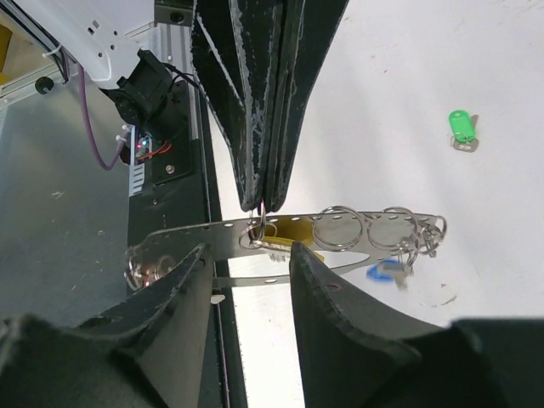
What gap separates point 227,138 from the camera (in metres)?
0.154

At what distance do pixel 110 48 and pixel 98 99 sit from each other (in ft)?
0.957

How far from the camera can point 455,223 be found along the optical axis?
414mm

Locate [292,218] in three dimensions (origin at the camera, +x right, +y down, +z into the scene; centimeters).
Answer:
(0.9, 0.7, 16.6)

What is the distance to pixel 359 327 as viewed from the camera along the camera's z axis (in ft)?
0.223

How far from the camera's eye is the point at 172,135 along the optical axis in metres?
0.587

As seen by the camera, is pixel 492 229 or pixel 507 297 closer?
pixel 507 297

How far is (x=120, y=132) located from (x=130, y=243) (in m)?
0.232

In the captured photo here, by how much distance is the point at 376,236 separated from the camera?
0.177 m

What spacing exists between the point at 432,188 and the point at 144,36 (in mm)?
641

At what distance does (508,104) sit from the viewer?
0.454 m

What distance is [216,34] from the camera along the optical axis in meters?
0.143

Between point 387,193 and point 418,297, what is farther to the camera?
point 387,193

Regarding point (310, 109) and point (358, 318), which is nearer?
point (358, 318)

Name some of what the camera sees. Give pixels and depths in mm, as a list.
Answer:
- perforated metal strip (233, 234): 162 mm
- yellow key (280, 242): 158 mm
- blue key (384, 272): 414 mm
- green key (461, 127): 448 mm

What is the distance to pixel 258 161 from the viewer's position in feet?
0.436

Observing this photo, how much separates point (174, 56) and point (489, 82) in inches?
20.54

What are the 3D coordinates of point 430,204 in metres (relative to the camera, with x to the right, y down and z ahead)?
(0.182, 0.001, 0.431)
